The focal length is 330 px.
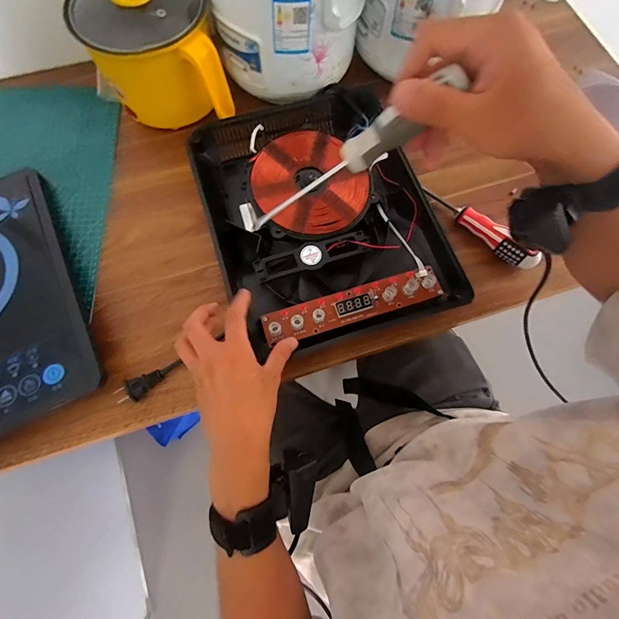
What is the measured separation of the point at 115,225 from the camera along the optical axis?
0.455 meters

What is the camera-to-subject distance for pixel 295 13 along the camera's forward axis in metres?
0.388

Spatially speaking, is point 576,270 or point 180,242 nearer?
point 576,270

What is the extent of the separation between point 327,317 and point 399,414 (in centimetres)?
24.9

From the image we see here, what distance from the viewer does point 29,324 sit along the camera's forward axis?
383 mm

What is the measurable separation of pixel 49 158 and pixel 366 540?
2.132 feet

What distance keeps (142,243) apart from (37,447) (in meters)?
0.271

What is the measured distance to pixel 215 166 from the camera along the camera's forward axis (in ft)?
1.542

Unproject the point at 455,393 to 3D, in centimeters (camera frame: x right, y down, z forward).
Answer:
(23.7, 13.6, 52.8)

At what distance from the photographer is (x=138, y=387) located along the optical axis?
1.241 feet

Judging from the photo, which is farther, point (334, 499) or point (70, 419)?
point (334, 499)

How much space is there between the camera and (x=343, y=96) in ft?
1.489

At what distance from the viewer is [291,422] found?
0.544 metres

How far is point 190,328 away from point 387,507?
0.244 m

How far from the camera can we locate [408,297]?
1.243 feet

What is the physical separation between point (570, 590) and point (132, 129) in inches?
26.61

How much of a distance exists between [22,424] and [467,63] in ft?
1.699

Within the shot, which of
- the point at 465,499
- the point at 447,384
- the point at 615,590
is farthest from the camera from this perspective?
the point at 447,384

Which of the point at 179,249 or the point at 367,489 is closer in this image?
the point at 367,489

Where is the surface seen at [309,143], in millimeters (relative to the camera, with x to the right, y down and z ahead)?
(0, -219, 429)

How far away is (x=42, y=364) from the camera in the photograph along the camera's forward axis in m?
0.367

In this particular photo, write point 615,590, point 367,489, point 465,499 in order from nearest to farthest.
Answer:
point 615,590
point 465,499
point 367,489

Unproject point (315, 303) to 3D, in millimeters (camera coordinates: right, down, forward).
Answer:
(7, -7, 374)
